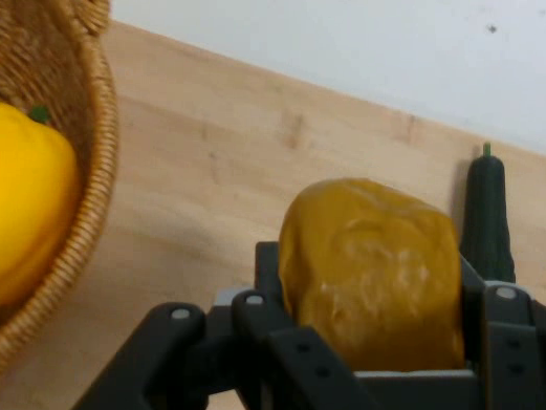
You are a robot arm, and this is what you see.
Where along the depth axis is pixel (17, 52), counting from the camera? 333mm
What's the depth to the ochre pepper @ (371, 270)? 154mm
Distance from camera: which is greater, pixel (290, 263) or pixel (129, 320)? Pixel (129, 320)
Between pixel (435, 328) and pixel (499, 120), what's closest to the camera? Pixel (435, 328)
